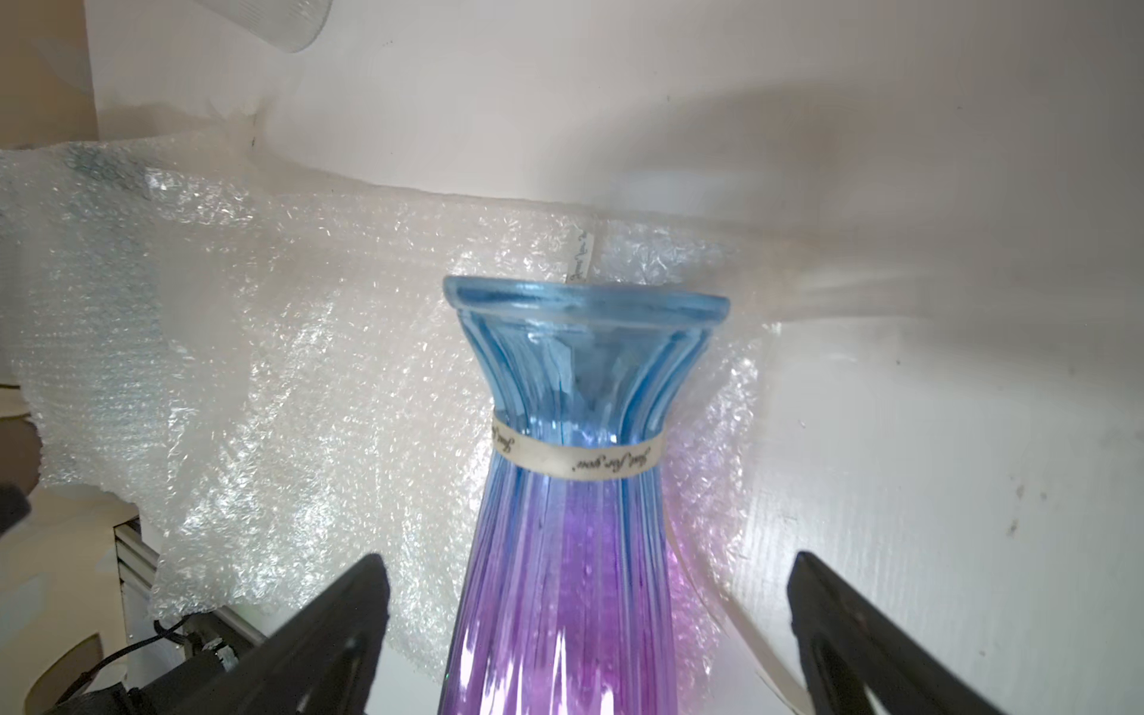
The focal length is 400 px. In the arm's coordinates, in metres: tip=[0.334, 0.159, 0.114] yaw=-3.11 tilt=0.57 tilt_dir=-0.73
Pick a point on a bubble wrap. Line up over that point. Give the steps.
Bubble wrap: pixel (232, 333)
Where the gripper would land: (672, 450)
Offset right in the image ≈ -0.361 m
Offset up in the image ≈ 0.044 m
Image right, in the arm's axes = (cos(yaw), sin(yaw)) = (cos(-3.11), sin(-3.11)) = (-1.000, -0.032)
Image up, in the arm's axes = (-sin(yaw), cos(yaw)) = (0.032, -1.000)
Move = offset right × image right + offset up × image up = -0.361 × (-1.000, -0.032) + 0.044 × (0.032, -1.000) = (0.362, -0.032) m
Target = tip + move = (0.334, 0.159) + (0.362, -0.032) = (0.696, 0.127) m
Length of the move = √(0.362² + (-0.032)²) = 0.363 m
Lined up already (within 0.02 m)? 0.363 ≥ 0.02, so no
